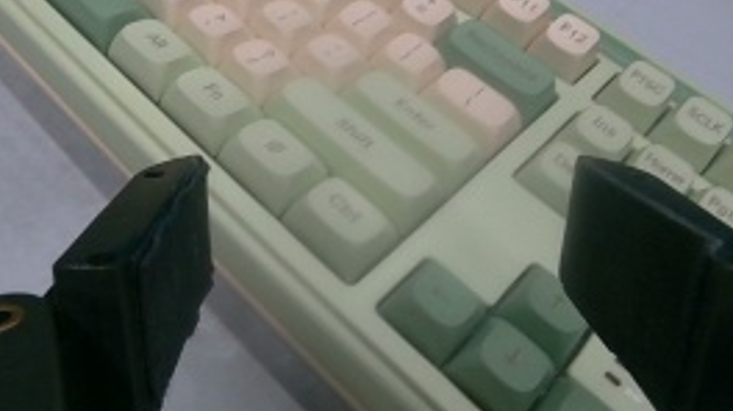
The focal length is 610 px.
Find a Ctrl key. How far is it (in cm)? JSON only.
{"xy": [334, 220], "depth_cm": 13.8}
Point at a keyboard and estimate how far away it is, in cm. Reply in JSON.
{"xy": [262, 26], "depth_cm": 17.7}
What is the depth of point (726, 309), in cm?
6.9
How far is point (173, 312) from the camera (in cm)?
8.1
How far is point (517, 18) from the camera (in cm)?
19.2
